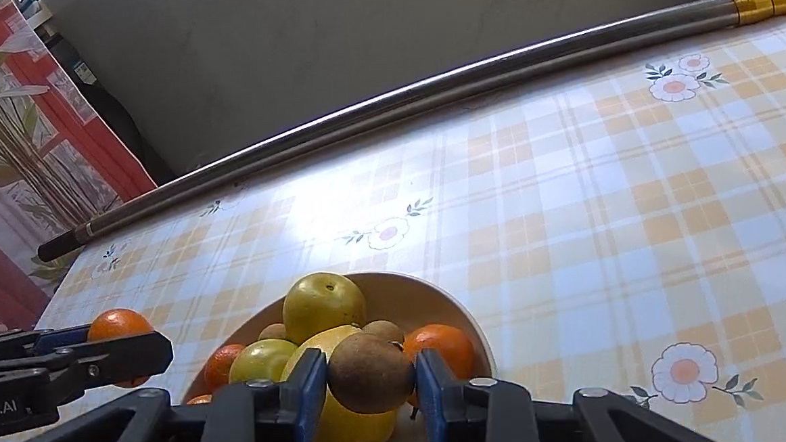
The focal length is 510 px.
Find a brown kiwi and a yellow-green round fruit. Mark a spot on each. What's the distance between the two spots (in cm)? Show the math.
Brown kiwi: at (372, 377), depth: about 12.6 cm
Yellow-green round fruit: at (323, 301), depth: about 26.4 cm
Difference across the image: about 2.4 cm
Depth difference = 26.4 - 12.6 = 13.8 cm
Distance = sqrt(difference across the image^2 + depth difference^2) = sqrt(2.4^2 + 13.8^2) = 14.0 cm
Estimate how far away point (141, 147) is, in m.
1.641
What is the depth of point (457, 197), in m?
0.344
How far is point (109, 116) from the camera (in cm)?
152.2
